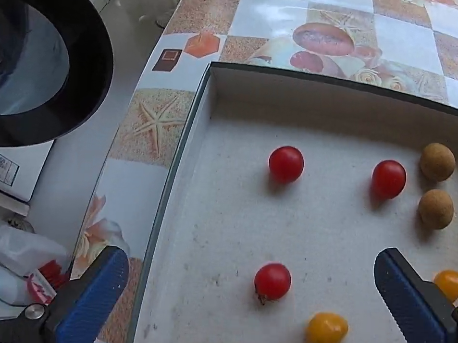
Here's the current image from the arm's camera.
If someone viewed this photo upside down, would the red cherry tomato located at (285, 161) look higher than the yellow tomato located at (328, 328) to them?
No
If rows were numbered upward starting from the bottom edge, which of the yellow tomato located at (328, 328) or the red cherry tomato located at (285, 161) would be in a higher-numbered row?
The red cherry tomato
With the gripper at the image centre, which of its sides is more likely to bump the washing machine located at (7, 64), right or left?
Left
